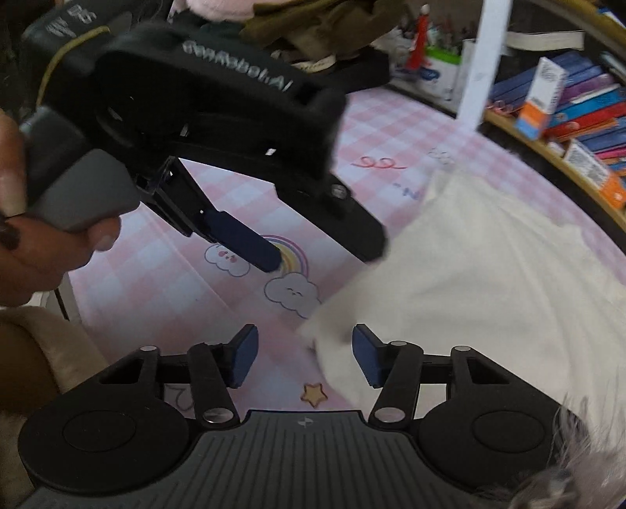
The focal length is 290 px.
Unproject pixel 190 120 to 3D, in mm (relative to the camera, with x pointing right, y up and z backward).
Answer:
(-35, 44, -79)

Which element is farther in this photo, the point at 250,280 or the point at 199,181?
the point at 199,181

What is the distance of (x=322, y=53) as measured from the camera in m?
0.372

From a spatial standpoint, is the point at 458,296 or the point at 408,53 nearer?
the point at 458,296

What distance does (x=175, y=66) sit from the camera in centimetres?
6.0

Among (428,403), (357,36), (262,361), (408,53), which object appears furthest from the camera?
(408,53)

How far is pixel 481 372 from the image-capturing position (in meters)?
0.073

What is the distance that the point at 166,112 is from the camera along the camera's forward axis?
7.6 centimetres

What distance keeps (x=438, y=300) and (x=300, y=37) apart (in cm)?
41.6

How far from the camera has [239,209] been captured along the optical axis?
0.250m

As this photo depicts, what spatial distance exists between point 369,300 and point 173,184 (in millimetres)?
145

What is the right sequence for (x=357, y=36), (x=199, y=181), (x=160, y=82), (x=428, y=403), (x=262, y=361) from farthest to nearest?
(x=357, y=36)
(x=199, y=181)
(x=262, y=361)
(x=428, y=403)
(x=160, y=82)

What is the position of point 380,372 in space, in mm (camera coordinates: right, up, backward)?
(27, -39, -94)

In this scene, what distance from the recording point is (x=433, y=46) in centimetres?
44.9

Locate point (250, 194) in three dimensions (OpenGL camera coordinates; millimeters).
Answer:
(-48, 60, -262)

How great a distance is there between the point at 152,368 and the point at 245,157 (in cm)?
7.2

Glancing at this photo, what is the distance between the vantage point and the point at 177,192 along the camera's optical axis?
0.132 m

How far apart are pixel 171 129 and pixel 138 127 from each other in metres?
0.014

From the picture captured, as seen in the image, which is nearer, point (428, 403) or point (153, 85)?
point (153, 85)

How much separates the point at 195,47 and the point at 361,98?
44.3 cm

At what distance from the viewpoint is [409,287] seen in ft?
0.675

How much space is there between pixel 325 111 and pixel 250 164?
34 millimetres

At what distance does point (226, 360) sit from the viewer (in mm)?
90
